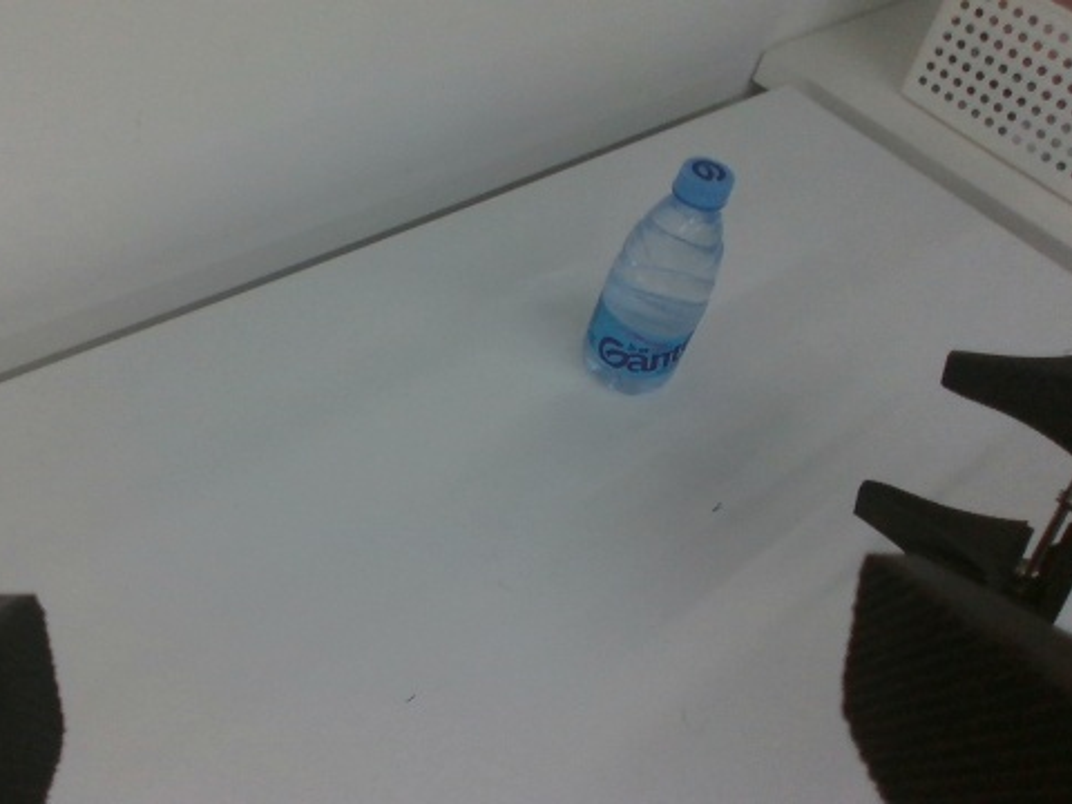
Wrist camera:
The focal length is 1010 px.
Operator: From this photo, how wide is the bottle?
A) 4.4 inches
B) 2.4 inches
C) 1.3 inches
D) 0.7 inches
Robot: B
Operator: Whats the length of the bottle
A) 2.6 inches
B) 1.7 inches
C) 4.0 inches
D) 6.2 inches
Robot: D
